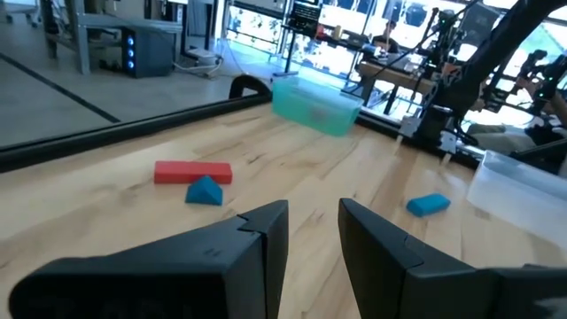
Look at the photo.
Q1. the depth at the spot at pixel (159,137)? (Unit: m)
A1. 0.435 m

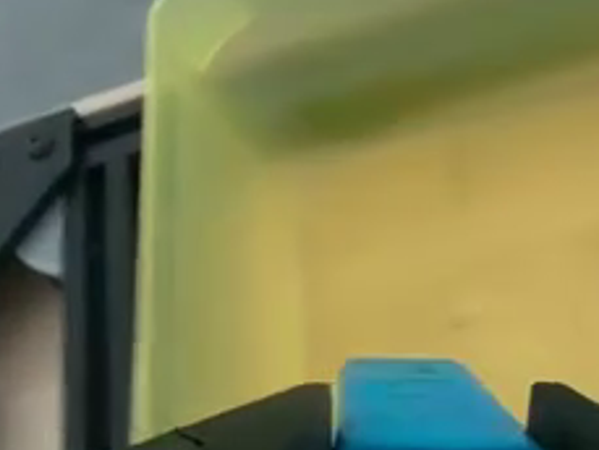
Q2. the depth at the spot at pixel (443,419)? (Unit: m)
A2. 0.097 m

